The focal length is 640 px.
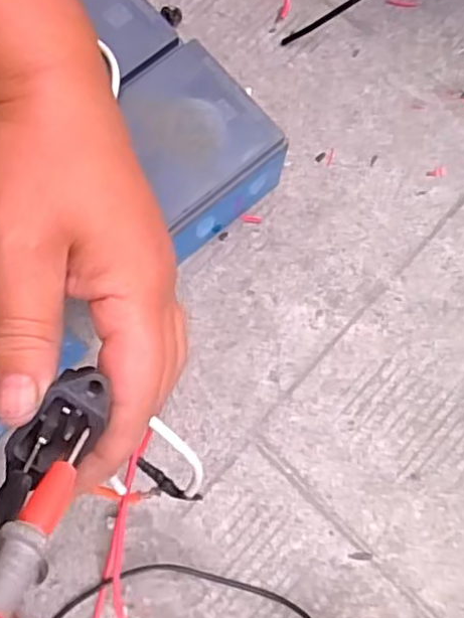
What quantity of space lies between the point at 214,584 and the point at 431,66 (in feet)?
1.41

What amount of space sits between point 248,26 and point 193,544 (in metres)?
0.41

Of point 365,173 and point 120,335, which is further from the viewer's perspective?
point 365,173

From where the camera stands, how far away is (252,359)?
49.1cm

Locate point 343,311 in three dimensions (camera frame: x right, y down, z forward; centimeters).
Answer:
(8.3, -0.2, 49.7)

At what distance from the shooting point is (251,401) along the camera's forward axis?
48.7 cm

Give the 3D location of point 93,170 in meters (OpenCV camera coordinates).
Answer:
(-0.047, -0.047, 0.209)

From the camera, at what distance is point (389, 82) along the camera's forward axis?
1.714ft

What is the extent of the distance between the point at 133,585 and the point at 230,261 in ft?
0.77

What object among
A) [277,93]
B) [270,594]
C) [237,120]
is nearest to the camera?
[237,120]

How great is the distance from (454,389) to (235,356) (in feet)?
0.53

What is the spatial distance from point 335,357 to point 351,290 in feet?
0.17

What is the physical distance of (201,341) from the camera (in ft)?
1.61

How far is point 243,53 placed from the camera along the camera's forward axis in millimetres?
522

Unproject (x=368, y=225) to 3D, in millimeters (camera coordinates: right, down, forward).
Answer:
(106, -68, 506)

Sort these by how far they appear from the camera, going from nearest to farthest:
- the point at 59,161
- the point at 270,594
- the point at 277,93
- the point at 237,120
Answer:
the point at 59,161, the point at 237,120, the point at 270,594, the point at 277,93

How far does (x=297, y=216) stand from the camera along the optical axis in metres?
0.51

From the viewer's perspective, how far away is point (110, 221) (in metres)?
0.21

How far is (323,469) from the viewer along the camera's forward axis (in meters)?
0.48

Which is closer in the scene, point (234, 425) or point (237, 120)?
point (237, 120)

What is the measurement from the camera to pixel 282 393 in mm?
488

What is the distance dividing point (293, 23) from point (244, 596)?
1.440ft

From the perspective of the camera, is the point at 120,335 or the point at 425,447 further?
the point at 425,447
